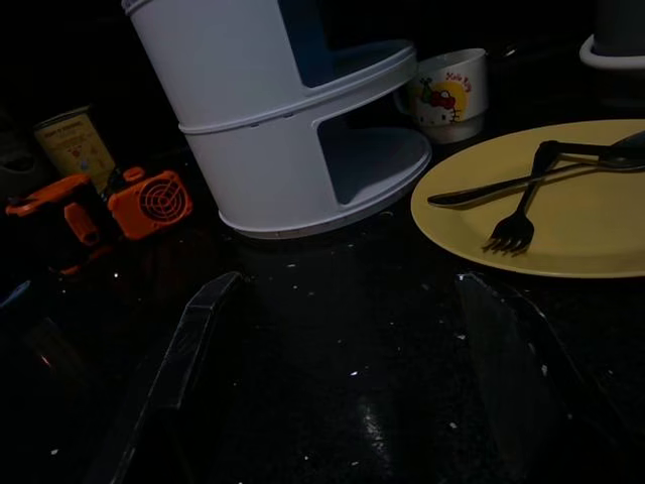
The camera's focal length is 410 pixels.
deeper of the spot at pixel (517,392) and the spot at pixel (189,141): the spot at pixel (189,141)
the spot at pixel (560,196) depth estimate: 0.293 metres
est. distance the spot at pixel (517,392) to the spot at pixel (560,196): 0.261 metres
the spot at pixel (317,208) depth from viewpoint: 0.345 metres
